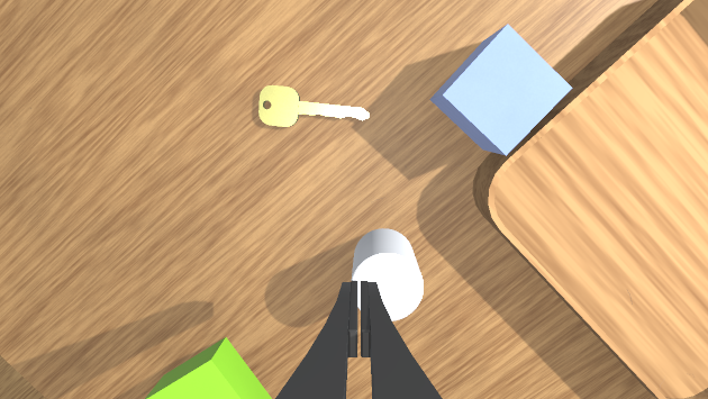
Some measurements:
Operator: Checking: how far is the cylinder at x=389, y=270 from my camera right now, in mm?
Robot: About 173 millimetres.
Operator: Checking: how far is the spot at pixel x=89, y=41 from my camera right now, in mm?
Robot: About 199 millimetres.
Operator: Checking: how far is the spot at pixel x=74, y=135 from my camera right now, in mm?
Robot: About 207 millimetres.
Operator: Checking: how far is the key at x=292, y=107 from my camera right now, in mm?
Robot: About 198 millimetres.
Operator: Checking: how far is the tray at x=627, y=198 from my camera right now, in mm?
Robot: About 201 millimetres.
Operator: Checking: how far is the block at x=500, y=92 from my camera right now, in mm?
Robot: About 164 millimetres.
